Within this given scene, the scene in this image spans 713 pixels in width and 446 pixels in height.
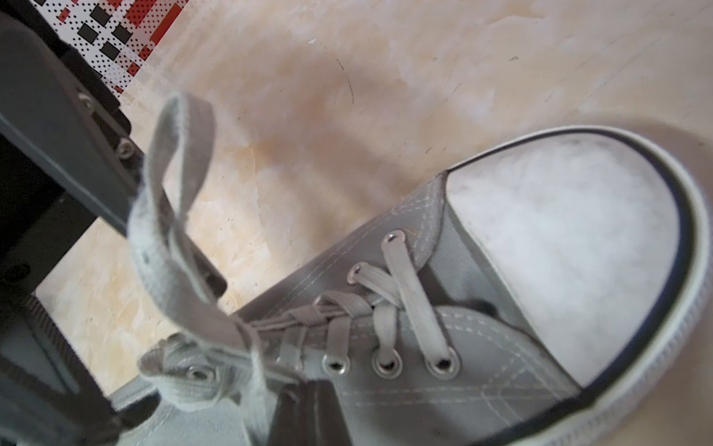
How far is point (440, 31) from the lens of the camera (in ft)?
0.695

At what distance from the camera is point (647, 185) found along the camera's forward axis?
0.338ft

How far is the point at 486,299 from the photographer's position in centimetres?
11.1

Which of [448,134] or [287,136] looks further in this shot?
[287,136]

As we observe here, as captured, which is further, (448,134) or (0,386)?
(448,134)

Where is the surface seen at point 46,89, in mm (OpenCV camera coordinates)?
(-77, -31, 74)

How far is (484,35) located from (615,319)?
0.492 ft

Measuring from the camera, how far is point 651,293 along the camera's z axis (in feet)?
0.328

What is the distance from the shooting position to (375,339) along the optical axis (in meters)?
0.118

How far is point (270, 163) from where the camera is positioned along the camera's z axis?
9.52 inches

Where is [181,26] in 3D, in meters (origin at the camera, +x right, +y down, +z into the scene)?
(-0.240, -0.252, 0.438)

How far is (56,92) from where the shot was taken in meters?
0.075

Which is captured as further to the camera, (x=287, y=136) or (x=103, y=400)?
(x=287, y=136)

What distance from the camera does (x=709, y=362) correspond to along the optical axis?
0.117 metres

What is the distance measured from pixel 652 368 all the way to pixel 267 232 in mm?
178

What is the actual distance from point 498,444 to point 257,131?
0.229 meters

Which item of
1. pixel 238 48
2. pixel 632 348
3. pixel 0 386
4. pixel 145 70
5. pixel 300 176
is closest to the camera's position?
pixel 0 386

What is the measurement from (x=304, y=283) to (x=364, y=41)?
17.4 cm

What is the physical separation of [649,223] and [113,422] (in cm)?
13.3

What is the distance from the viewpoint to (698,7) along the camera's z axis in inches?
6.06

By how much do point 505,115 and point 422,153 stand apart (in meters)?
0.039

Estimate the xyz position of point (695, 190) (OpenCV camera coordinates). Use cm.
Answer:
(8.7, -0.8, 10.7)

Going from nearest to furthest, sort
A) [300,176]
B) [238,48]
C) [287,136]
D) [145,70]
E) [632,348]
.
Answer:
[632,348]
[300,176]
[287,136]
[238,48]
[145,70]
